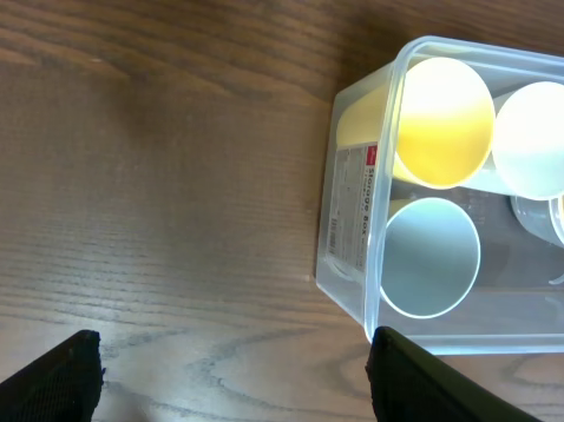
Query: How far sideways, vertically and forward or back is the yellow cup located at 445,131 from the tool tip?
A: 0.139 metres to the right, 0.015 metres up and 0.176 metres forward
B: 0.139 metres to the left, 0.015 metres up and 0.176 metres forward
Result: A
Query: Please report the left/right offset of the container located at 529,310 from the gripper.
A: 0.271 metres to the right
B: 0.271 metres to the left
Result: A
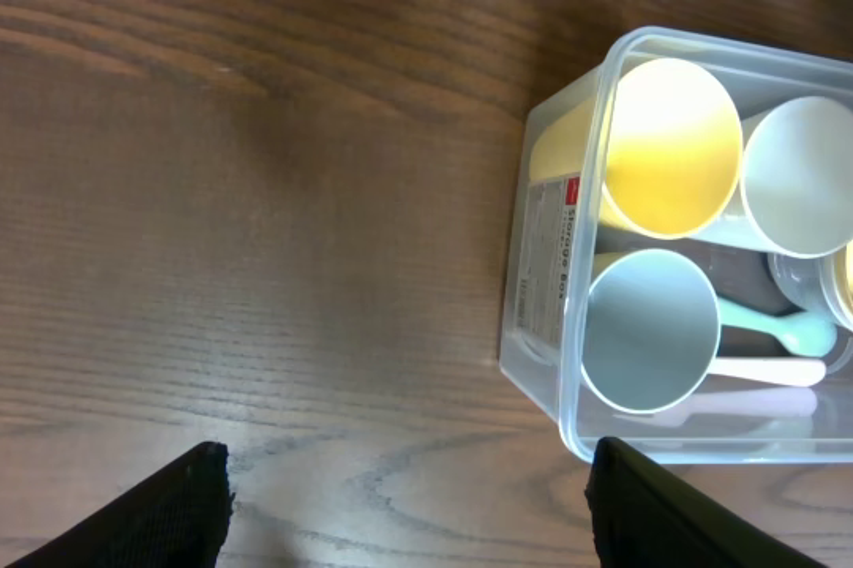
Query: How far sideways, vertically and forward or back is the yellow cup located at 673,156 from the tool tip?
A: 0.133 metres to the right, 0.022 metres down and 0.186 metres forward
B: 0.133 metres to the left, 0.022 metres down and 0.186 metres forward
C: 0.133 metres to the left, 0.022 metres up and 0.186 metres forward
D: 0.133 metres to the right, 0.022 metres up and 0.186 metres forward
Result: D
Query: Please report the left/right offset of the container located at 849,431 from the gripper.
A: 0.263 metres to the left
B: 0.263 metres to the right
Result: B
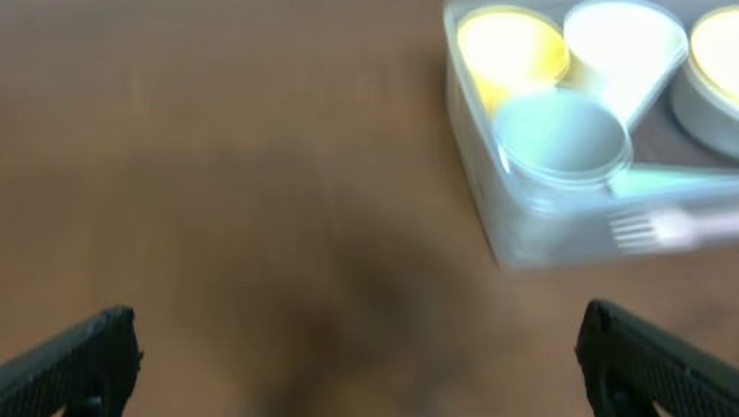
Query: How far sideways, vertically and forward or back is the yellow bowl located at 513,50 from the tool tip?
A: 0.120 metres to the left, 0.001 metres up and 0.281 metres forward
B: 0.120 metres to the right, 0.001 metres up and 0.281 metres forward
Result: B
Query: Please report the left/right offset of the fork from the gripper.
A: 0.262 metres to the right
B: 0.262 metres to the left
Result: A
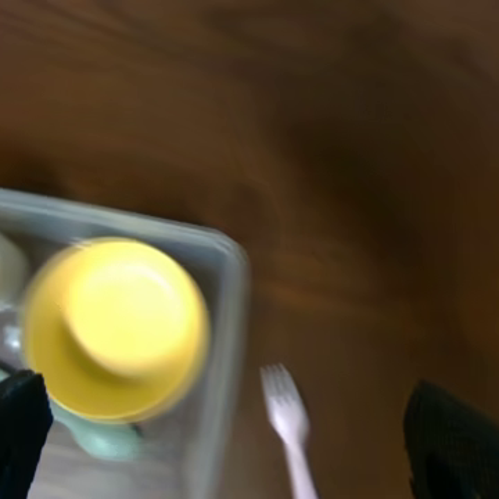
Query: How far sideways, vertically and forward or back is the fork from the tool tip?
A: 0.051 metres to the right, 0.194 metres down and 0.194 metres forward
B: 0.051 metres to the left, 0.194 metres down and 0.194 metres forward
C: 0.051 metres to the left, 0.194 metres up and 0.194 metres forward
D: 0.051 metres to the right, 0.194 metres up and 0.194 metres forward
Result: A
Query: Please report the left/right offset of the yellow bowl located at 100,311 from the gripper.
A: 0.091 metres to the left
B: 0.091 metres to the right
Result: A
